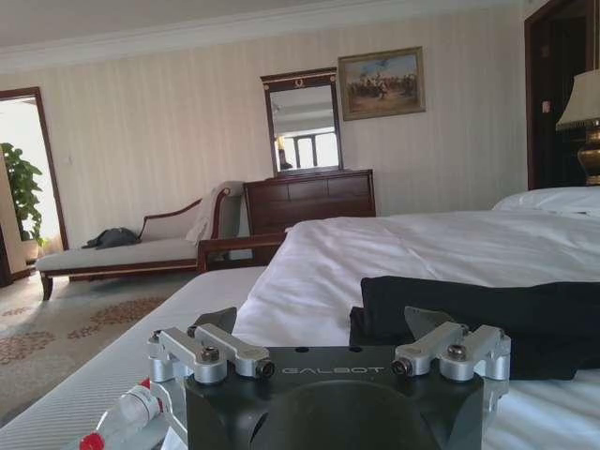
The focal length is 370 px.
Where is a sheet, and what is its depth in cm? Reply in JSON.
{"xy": [298, 304], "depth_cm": 64.9}
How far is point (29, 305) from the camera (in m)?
3.224
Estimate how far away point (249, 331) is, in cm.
52.2
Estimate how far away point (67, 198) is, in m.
3.962
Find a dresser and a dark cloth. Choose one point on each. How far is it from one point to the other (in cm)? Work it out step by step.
Dresser: at (279, 202), depth ≈ 336.0 cm
Dark cloth: at (115, 236), depth ≈ 360.3 cm
Offset in the image plane ≈ 165.7 cm
Depth offset = 360.3 − 336.0 = 24.3 cm
Straight-line distance = √(offset in the image plane² + depth offset²) = √(165.7² + 24.3²) = 167.5 cm
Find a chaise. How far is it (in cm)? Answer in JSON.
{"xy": [163, 232], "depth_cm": 383.8}
